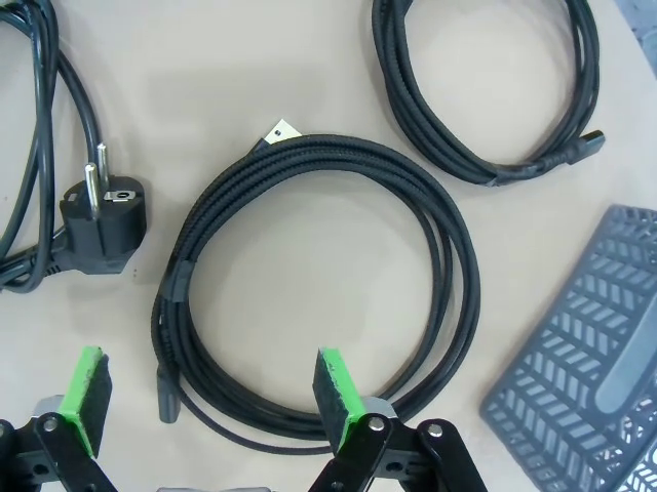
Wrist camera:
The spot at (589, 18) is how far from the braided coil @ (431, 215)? 18.1 cm
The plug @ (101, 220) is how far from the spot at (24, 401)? 15.8 cm
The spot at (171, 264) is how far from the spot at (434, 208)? 12.6 cm
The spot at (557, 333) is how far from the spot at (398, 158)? 17.0 cm
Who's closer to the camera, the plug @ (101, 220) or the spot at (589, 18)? the plug @ (101, 220)
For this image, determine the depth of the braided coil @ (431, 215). 18.7 cm
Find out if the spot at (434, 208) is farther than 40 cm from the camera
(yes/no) no
